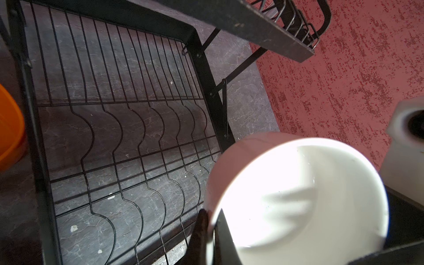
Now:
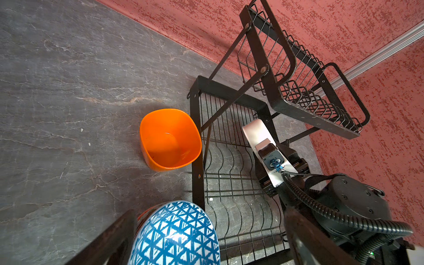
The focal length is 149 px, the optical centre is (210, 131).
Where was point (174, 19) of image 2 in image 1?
out of view
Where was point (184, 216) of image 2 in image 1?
out of view
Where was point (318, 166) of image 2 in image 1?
[268, 104]
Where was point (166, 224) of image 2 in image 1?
out of view
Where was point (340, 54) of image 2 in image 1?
out of view
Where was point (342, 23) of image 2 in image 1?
out of view
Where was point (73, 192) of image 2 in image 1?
out of view
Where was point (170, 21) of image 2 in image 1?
out of view
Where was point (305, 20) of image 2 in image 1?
out of view
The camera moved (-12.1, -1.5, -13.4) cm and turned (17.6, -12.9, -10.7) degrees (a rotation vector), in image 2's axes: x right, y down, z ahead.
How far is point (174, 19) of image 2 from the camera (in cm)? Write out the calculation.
Same point in image 1: out of view, so can't triangulate
Depth: about 48.5 cm
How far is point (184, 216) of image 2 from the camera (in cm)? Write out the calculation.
Same point in image 1: out of view, so can't triangulate
Depth: about 21.6 cm
